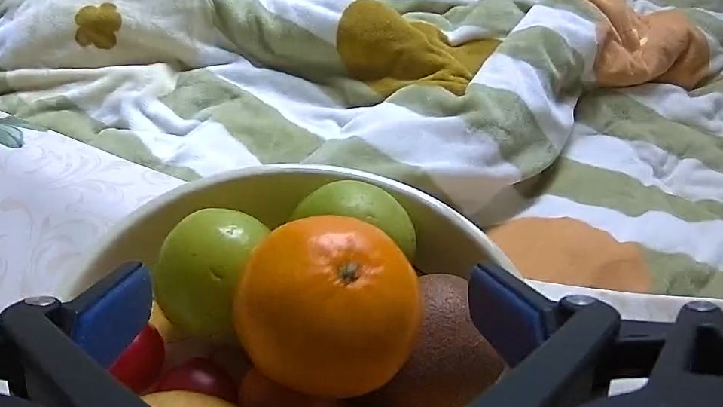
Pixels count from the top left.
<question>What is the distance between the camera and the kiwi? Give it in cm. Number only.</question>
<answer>17.5</answer>
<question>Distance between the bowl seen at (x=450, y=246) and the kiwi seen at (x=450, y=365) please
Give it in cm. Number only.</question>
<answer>5.5</answer>
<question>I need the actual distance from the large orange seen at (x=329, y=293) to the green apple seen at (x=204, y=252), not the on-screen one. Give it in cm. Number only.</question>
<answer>5.9</answer>
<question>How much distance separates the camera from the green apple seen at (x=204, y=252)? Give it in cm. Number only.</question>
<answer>19.2</answer>
